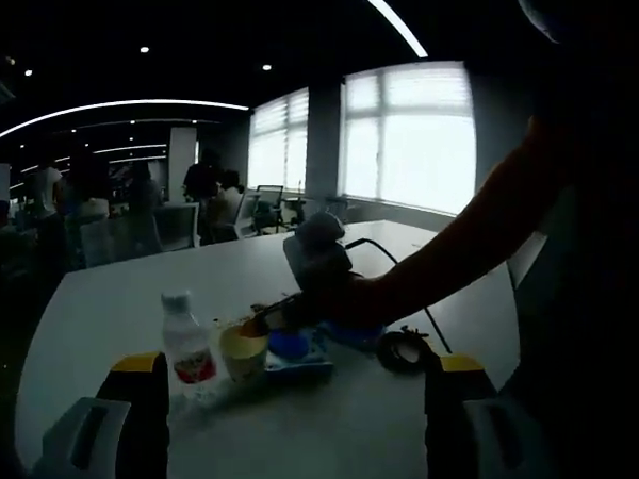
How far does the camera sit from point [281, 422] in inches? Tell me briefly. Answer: The depth of point [281, 422] is 8.7 inches.
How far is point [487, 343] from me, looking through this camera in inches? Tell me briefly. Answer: Measured from the camera, point [487, 343] is 13.9 inches away.
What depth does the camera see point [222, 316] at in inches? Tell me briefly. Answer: Point [222, 316] sits 17.3 inches from the camera.
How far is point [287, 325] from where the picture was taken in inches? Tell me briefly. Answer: Looking through the camera, point [287, 325] is about 9.6 inches away.
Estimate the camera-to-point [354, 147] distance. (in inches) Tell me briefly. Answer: In this image, the depth of point [354, 147] is roughly 113.8 inches.
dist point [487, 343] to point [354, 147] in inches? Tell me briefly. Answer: The segment joining point [487, 343] and point [354, 147] has a length of 115.8 inches.
